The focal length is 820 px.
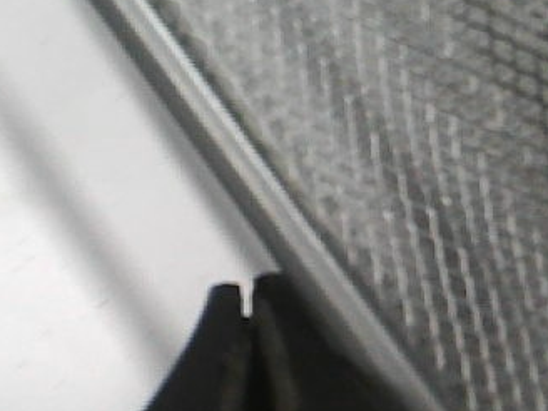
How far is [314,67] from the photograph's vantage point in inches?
8.29

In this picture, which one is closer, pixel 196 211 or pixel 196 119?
pixel 196 119

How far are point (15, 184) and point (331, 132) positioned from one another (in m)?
0.078

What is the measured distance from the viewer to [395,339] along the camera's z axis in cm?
13.3

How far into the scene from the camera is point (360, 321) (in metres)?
0.131

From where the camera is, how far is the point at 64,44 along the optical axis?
19.7 centimetres

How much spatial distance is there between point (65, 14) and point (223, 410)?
142 millimetres

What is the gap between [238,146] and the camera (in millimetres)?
139

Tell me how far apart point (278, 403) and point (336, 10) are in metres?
0.149

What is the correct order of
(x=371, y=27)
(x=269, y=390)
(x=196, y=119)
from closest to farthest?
(x=269, y=390) → (x=196, y=119) → (x=371, y=27)

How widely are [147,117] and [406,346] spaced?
0.093 m

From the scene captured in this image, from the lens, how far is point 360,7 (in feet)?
0.709

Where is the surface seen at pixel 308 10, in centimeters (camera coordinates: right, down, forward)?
(0.9, -5.1, 21.3)

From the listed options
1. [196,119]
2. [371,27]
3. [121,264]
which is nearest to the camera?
[196,119]

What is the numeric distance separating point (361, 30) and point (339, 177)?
0.133ft

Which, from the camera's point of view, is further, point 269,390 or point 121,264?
point 121,264

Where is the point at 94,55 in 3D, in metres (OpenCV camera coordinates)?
(-0.044, -0.037, 0.198)

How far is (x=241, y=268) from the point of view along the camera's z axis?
0.644ft

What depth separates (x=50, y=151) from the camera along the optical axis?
0.625ft

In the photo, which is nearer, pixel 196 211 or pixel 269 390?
pixel 269 390

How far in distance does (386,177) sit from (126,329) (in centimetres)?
7.4

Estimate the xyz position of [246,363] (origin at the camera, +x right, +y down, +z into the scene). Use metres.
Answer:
(-0.003, 0.017, 0.091)

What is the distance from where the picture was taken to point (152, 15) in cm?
14.1
